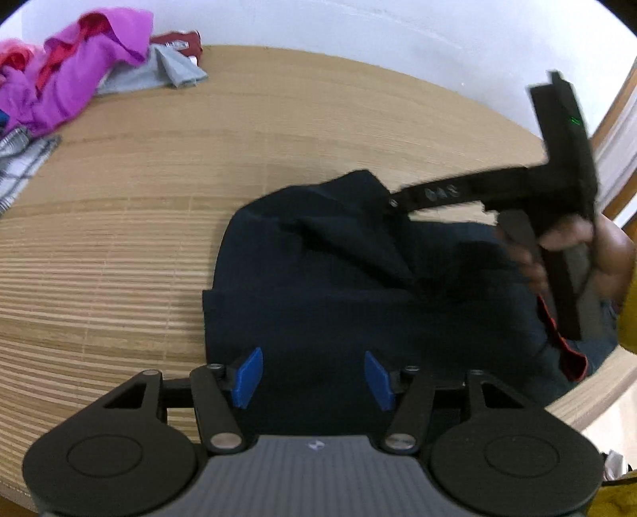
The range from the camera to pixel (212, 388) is 9 cm.
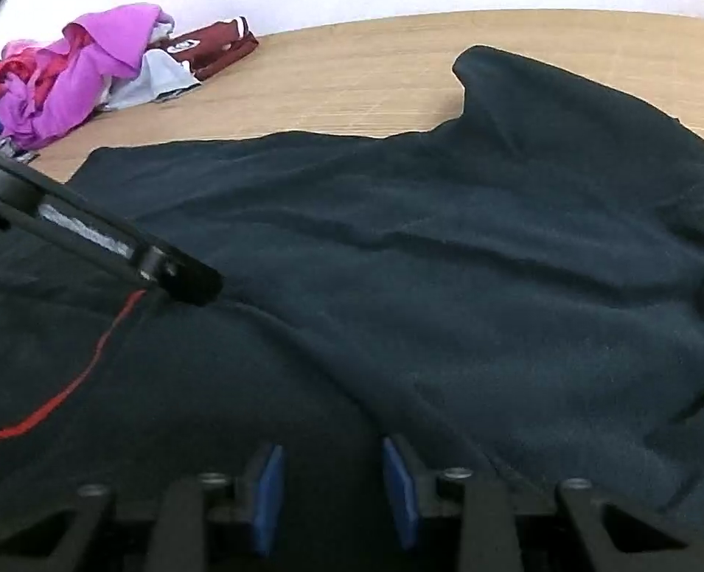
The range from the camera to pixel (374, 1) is 79 cm.
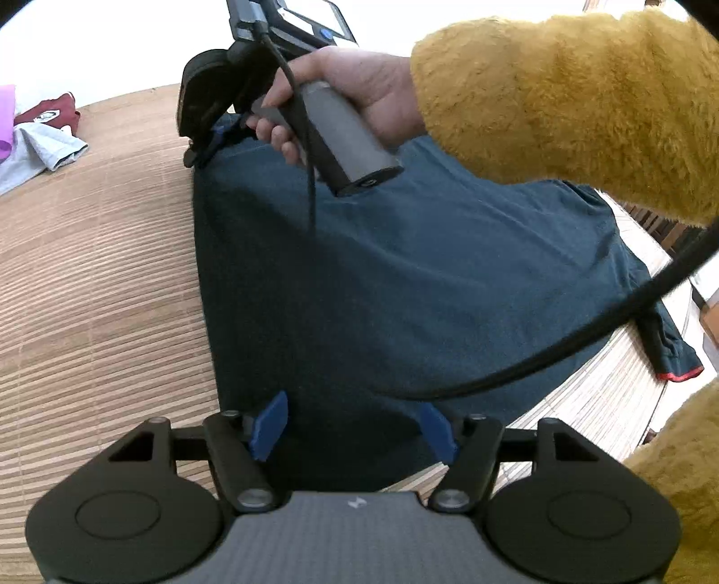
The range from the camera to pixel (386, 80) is 16 cm.
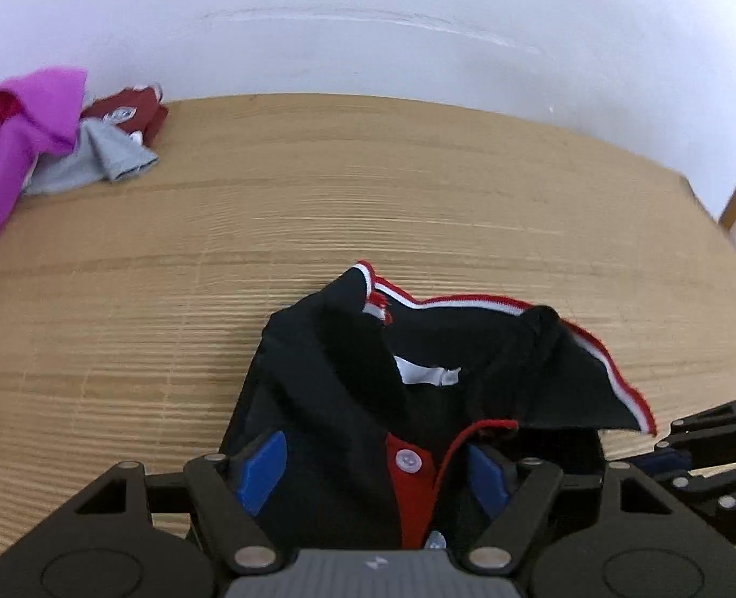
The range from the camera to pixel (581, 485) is 8 cm.
